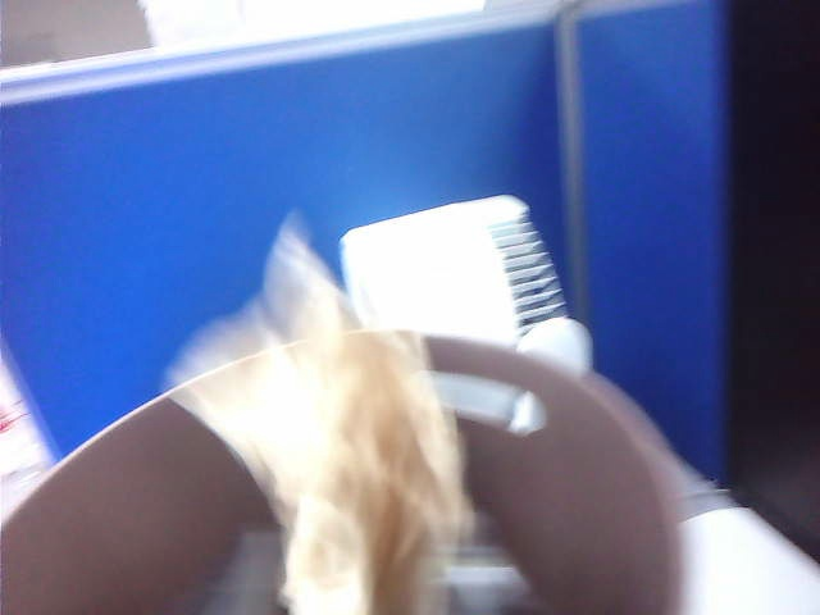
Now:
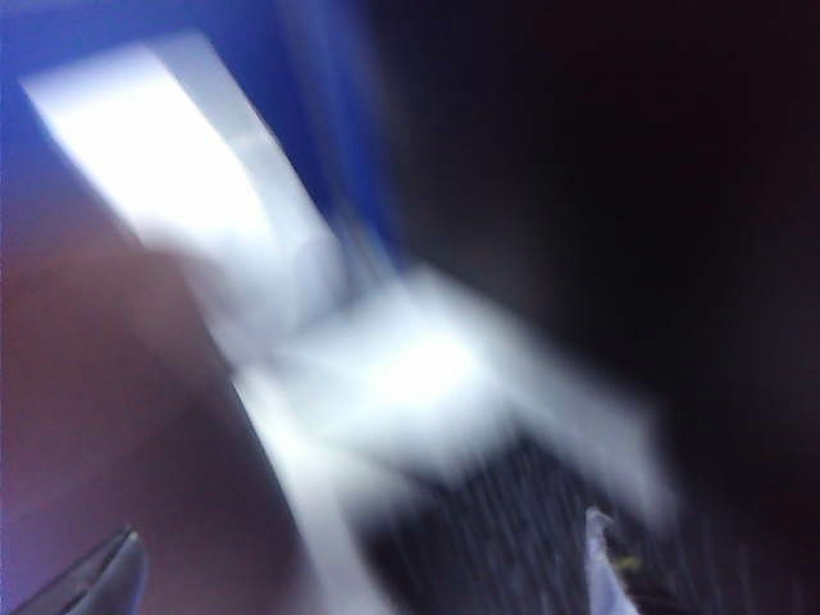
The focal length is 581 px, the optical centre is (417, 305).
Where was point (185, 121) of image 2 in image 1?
[473, 301]
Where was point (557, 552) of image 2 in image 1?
out of view
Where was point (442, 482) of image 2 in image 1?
out of view
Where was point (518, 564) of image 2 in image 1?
out of view
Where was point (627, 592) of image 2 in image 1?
on the gripper
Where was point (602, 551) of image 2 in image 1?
on the gripper
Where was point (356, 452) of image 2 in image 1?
out of view
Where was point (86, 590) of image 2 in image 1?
on the gripper
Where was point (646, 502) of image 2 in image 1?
out of view
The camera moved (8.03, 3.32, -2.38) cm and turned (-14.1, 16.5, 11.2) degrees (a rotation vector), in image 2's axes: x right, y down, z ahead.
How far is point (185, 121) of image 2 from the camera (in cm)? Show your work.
Same point in image 1: (473, 301)
Lens distortion: small
With the camera's turn undone = (473, 301) rotated by (14.1, -16.5, -11.2) degrees = (287, 159)
Disparity in x = 287 - 185 = 102 px
Pixels from centre = 287 - 417 = -130 px
Depth = (focal length * move right - pixels from centre * move ahead) / disparity = (581 * 8.03 - (-130) * (-2.38)) / 102 = (4665.43 - 309.4) / 102 = 4356.03 / 102 = 42.7 cm
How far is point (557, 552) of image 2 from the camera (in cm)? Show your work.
Same point in image 1: out of view, so can't triangulate
Depth by eye ≈ 30.6 cm
